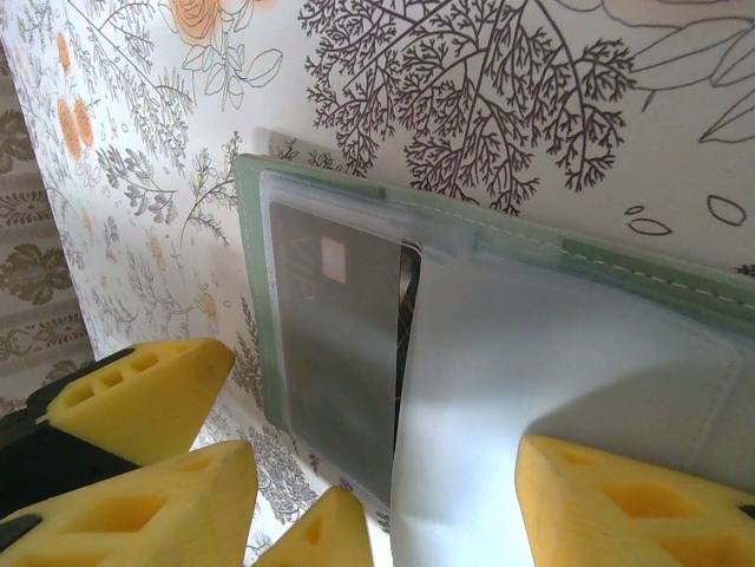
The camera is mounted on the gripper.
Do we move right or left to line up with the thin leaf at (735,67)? To line up with the thin leaf at (735,67), the gripper must shift right.
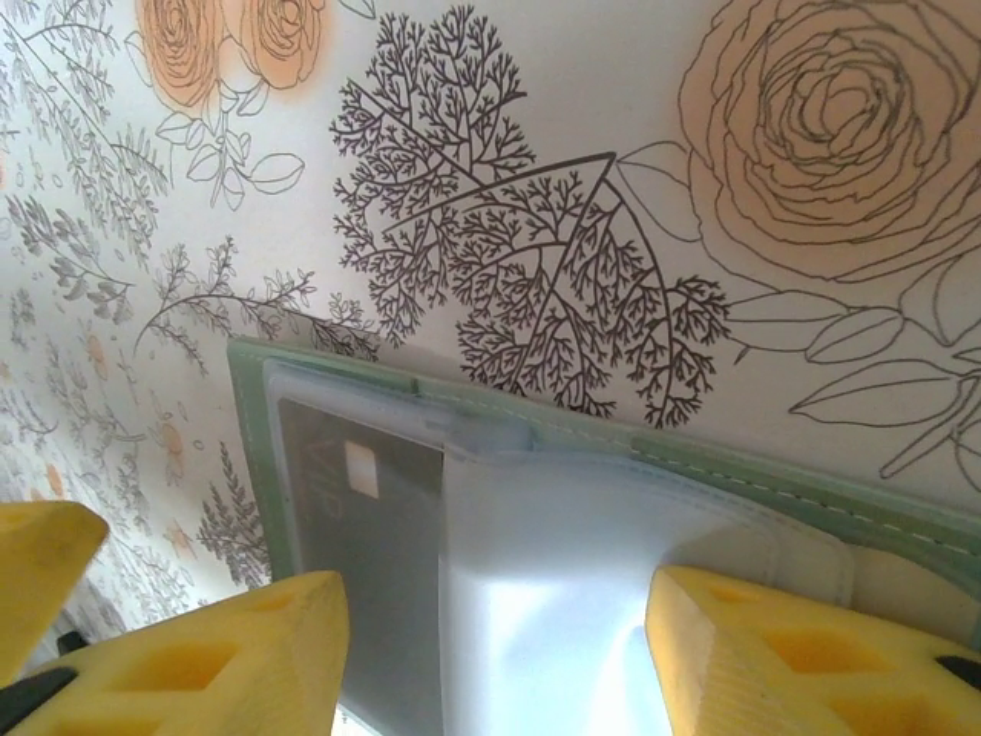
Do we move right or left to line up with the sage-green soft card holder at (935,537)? To line up with the sage-green soft card holder at (935,537), the gripper must shift right.
